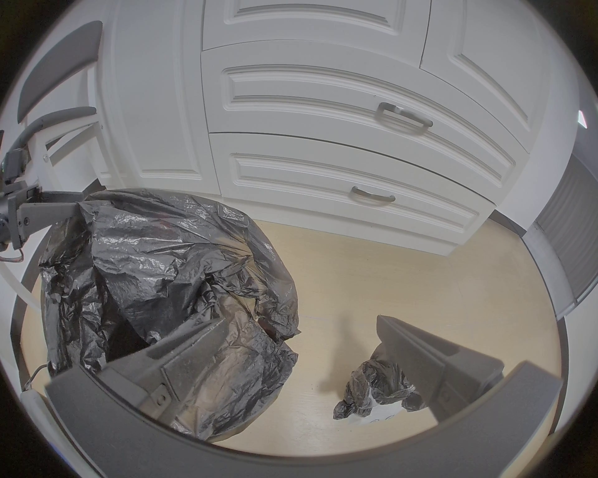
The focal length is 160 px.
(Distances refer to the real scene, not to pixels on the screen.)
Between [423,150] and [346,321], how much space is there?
0.395 meters

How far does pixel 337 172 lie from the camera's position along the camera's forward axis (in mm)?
337

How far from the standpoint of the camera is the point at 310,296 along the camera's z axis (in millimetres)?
356

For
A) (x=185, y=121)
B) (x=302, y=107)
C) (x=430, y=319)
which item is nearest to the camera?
(x=302, y=107)

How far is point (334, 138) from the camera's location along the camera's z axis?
28.2 cm

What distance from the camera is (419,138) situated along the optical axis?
240mm

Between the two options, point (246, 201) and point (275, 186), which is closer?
point (275, 186)

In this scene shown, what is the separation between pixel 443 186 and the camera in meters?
0.294

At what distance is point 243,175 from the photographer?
1.244 ft

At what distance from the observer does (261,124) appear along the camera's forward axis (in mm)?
279

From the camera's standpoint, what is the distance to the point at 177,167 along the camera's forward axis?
14.74 inches

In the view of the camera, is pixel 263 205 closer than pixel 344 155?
No

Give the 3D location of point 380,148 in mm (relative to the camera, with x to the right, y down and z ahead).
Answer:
(162, -180, 277)

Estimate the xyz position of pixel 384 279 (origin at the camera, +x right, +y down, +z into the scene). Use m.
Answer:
(0.230, 0.109, 0.400)

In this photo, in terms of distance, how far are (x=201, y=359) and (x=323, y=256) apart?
389 millimetres

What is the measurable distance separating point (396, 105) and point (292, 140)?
211 millimetres

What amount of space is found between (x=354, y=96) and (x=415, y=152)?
6.45 inches

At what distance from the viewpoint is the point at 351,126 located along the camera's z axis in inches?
10.13

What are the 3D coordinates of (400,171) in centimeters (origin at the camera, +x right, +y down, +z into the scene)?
(22.1, -14.8, 30.0)

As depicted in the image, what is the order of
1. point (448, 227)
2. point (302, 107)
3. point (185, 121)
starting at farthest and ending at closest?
point (448, 227)
point (185, 121)
point (302, 107)

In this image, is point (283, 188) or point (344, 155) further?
point (283, 188)

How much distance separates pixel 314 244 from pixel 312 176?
0.616ft

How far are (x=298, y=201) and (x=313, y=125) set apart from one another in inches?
7.34
